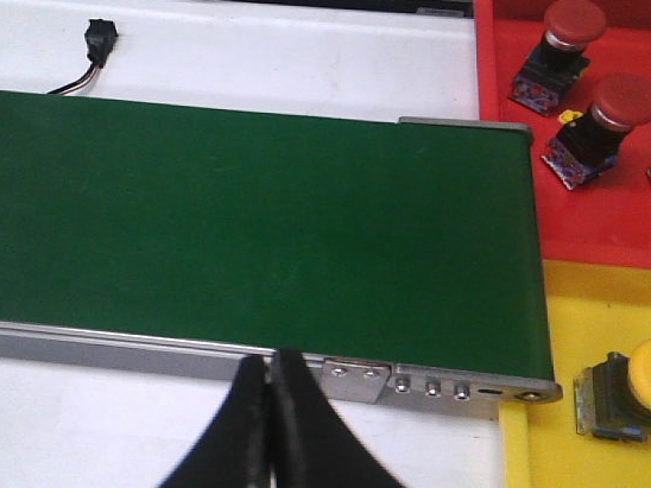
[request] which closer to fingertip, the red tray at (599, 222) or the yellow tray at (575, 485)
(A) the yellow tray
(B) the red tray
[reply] A
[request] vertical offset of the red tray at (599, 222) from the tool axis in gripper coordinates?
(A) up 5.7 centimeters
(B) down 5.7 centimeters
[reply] B
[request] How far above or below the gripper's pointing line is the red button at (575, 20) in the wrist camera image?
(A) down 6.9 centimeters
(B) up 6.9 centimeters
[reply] B
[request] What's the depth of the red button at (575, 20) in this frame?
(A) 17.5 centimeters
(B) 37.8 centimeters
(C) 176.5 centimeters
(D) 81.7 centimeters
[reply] B
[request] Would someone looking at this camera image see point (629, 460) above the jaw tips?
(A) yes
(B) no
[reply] B
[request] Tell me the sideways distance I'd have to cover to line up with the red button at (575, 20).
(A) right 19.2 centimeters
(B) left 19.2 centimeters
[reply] A
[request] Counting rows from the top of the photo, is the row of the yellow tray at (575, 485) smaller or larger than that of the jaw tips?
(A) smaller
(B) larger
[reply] B
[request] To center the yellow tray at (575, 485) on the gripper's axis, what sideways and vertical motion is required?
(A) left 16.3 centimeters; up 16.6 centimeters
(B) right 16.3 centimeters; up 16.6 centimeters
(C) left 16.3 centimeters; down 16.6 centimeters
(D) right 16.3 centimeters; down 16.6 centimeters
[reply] D
